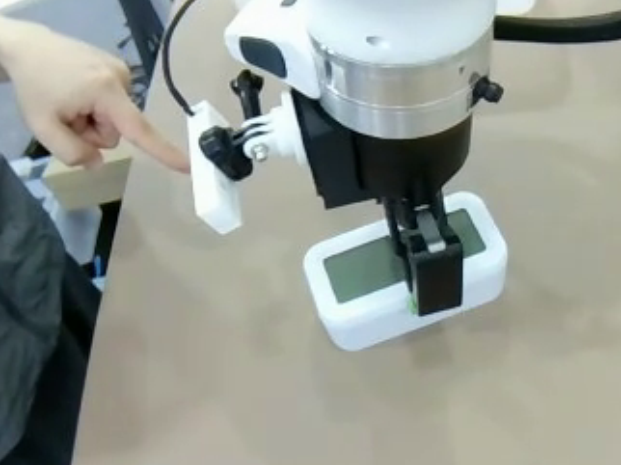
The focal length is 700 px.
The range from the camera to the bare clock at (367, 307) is forty-six centimetres.
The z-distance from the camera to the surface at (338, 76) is thirty-one centimetres.
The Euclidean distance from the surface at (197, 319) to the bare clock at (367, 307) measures fifteen centimetres.
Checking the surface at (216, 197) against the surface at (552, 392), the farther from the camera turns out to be the surface at (552, 392).
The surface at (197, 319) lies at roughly fifty-four centimetres from the camera.
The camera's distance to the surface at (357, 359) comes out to forty-nine centimetres.
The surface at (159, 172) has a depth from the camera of sixty-five centimetres.
